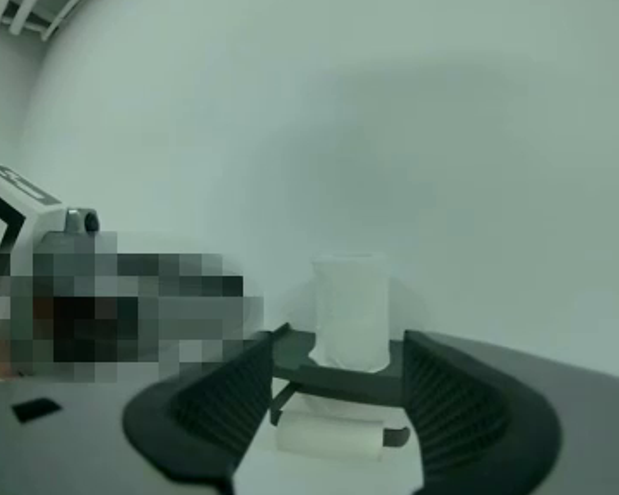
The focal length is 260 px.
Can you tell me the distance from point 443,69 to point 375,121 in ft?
0.353

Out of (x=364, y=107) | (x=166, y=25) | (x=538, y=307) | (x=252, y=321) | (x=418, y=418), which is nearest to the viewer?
(x=418, y=418)

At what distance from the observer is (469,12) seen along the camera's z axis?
0.214m

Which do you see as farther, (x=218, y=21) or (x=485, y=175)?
(x=218, y=21)

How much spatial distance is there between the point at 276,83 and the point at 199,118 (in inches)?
5.79

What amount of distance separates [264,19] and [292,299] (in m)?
0.436

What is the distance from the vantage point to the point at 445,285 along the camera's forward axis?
0.820 feet

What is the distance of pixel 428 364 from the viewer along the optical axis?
0.279 feet

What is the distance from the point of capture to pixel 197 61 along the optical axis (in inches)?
15.21

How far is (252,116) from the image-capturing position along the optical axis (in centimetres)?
33.6

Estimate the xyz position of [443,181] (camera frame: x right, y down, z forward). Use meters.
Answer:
(0.142, -0.067, 0.246)

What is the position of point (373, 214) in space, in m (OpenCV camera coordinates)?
(0.070, -0.035, 0.277)

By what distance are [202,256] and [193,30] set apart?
0.449 m

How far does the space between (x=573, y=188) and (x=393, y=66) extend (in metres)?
0.253

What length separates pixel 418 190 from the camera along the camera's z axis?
0.843ft

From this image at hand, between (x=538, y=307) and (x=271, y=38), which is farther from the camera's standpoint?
(x=271, y=38)

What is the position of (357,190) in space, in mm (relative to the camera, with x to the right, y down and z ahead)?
(54, -63, 282)

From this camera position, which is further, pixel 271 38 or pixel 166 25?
pixel 166 25

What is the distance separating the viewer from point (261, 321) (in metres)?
0.333

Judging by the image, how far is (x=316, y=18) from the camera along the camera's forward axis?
0.971 feet

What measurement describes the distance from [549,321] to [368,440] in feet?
0.705

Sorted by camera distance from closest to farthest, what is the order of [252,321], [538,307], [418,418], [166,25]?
[418,418] < [538,307] < [252,321] < [166,25]

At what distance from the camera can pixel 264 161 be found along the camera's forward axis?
32.8cm
